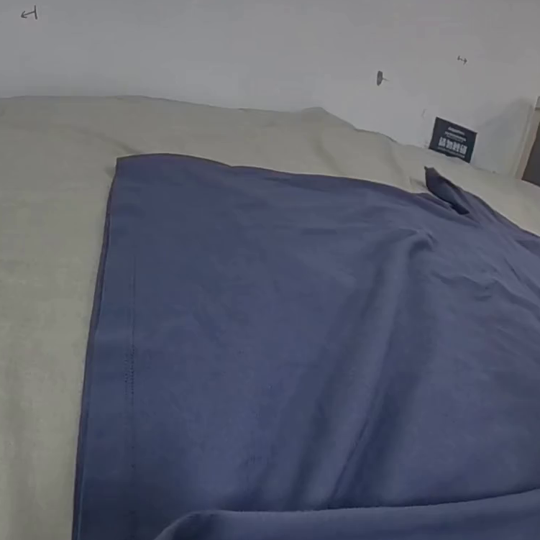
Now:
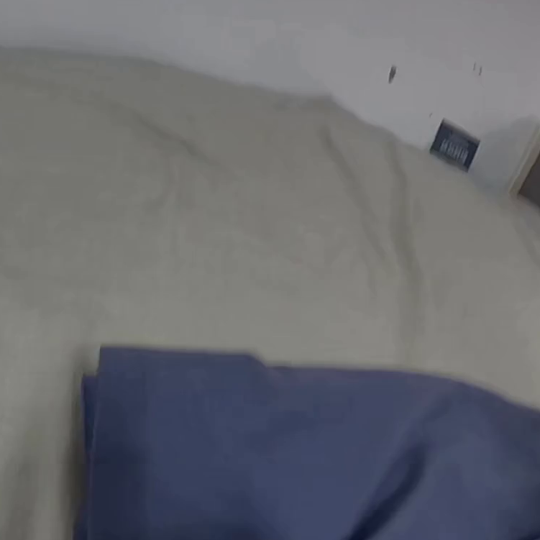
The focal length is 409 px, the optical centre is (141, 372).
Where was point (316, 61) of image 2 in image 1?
[302, 76]
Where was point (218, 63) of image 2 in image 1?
[208, 91]
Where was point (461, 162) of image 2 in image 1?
[461, 154]
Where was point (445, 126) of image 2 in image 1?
[440, 123]
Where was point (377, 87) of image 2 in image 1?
[365, 94]
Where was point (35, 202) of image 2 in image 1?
[17, 227]
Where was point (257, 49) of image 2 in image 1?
[243, 73]
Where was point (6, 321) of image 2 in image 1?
out of view
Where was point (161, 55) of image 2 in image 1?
[151, 90]
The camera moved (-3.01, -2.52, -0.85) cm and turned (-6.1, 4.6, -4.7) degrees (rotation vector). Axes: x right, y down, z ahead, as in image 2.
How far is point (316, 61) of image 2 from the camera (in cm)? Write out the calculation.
In image 1: (302, 76)
Lens distortion: too large to triangulate
Depth by eye ≈ 83.0 cm
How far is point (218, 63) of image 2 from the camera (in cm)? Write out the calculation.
In image 1: (208, 91)
Lens distortion: too large to triangulate
Depth by eye ≈ 87.6 cm
